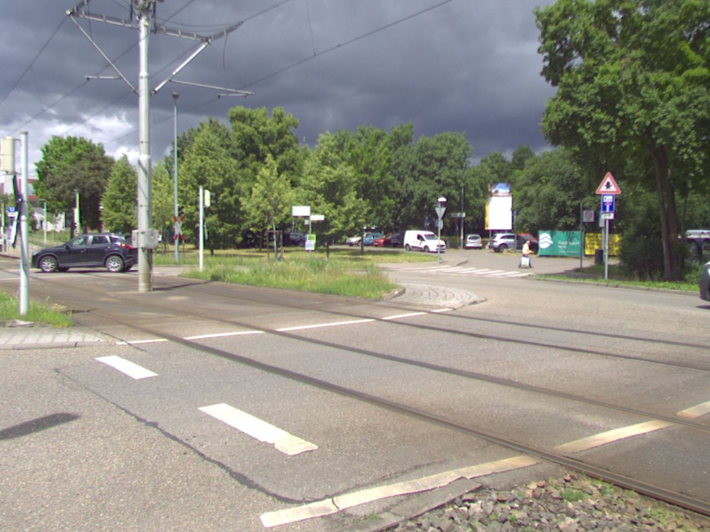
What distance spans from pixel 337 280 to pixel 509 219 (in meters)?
47.4

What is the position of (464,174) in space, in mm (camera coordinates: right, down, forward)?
(10208, -8344, 58783)

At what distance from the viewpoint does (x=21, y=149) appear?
10.9 meters

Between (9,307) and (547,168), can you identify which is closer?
(9,307)

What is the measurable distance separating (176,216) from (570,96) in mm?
22881

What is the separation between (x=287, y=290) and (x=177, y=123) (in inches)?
756

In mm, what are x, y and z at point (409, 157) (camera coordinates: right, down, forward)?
(5290, -10284, 61146)

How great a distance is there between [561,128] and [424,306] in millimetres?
15420

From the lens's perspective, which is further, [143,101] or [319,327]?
[143,101]

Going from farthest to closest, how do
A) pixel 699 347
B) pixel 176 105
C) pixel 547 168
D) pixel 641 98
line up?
pixel 547 168 → pixel 176 105 → pixel 641 98 → pixel 699 347

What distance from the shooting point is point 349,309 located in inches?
483

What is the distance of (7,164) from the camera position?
35.5ft

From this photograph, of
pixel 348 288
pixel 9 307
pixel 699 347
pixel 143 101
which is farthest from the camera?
pixel 143 101

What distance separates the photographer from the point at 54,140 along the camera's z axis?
259 ft

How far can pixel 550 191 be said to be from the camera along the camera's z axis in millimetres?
46482

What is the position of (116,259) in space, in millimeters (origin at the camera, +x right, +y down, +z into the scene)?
(-10103, -288, 26691)

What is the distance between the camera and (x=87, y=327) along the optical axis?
32.3 feet

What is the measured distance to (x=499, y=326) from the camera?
9.72 metres

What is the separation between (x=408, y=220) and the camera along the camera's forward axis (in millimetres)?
78091

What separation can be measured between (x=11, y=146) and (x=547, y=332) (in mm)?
9281

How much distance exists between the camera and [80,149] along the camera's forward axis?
75339 mm

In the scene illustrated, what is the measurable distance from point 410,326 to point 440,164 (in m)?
52.4

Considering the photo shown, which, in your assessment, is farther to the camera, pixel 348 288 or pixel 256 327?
pixel 348 288
